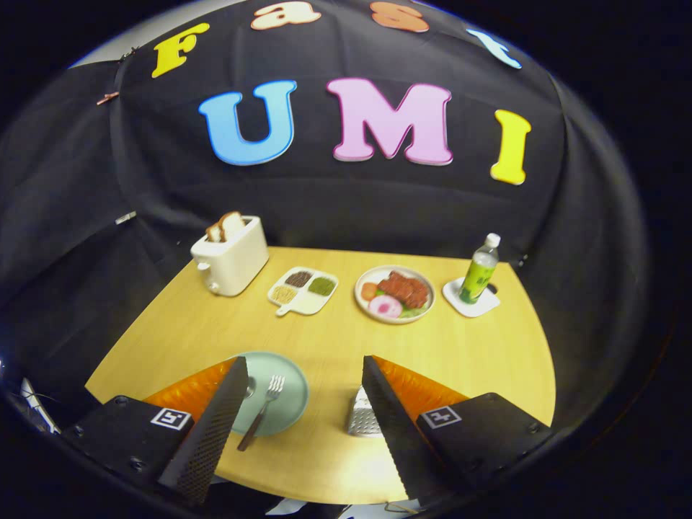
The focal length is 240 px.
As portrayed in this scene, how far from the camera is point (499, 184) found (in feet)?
1.95

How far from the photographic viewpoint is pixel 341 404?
0.34m

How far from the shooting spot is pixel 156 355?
38.2cm

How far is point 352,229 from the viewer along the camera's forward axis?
0.76m

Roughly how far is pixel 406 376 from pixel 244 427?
1.176ft

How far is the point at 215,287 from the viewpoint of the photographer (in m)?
0.56

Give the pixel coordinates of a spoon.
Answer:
(250,389)

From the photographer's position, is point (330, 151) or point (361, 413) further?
point (330, 151)

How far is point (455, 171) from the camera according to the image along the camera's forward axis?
0.59 meters

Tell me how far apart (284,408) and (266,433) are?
2.58 inches

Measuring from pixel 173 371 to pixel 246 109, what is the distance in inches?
31.76

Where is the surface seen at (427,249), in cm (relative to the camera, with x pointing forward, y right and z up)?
(77.7, 27.9, 4.2)

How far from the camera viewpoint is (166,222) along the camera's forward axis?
29.84 inches

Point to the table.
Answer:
(347, 461)

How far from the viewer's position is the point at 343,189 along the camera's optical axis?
0.67m

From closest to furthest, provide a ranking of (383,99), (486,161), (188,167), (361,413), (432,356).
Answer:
1. (361,413)
2. (432,356)
3. (383,99)
4. (486,161)
5. (188,167)

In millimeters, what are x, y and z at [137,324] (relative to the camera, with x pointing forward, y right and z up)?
(456, -591, -214)

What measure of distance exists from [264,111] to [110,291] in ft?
3.17

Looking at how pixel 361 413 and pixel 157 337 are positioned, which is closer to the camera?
pixel 361 413
